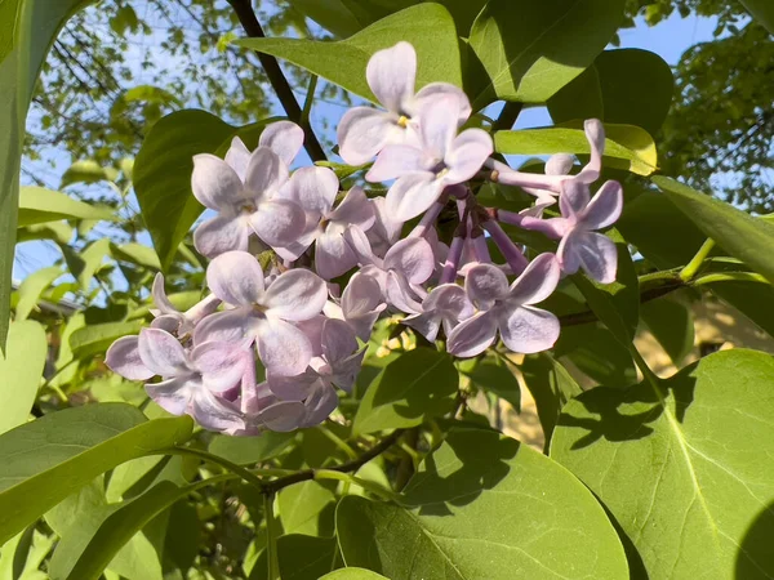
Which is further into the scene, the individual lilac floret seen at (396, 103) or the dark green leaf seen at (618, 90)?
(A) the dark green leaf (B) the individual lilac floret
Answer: (A)
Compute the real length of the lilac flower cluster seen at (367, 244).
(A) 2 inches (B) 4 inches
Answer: (B)
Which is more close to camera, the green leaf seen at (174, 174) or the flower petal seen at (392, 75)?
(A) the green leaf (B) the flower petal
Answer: (B)
